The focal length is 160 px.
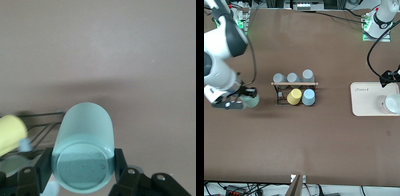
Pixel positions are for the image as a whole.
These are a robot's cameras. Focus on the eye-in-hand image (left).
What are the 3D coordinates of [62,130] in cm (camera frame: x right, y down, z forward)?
(-3.6, 3.3, 15.6)

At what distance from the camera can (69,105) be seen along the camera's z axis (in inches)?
16.35

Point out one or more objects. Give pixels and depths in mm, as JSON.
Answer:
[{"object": "rack", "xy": [41, 131], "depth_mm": 424}]

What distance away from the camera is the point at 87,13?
0.367 m

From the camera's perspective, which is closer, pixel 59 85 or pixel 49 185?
pixel 49 185

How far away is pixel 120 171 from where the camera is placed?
11.9 cm

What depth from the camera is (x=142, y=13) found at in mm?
365

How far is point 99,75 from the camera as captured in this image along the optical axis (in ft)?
1.304

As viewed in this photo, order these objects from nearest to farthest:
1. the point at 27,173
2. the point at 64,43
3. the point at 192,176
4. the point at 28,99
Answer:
the point at 27,173 < the point at 64,43 < the point at 28,99 < the point at 192,176

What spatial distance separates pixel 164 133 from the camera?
0.427m

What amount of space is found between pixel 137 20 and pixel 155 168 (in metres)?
0.398

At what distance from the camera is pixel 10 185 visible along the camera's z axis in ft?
0.342

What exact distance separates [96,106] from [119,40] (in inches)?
9.13

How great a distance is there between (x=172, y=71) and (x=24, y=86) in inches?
14.87

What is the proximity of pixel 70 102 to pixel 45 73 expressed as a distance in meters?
0.097

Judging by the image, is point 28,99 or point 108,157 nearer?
point 108,157

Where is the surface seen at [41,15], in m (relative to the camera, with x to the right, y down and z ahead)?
(-0.133, -0.195, 0.370)

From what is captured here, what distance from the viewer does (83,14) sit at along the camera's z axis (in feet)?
1.207
